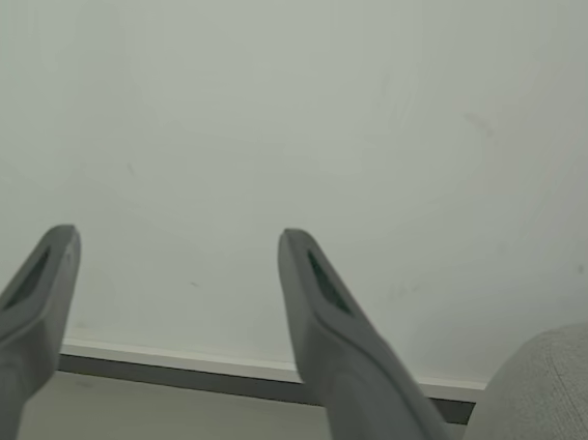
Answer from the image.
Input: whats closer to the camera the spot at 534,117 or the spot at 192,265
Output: spot at 534,117
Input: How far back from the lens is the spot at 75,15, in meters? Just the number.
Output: 0.555
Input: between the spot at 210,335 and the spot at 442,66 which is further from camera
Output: spot at 210,335
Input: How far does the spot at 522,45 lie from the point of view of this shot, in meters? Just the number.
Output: 0.556
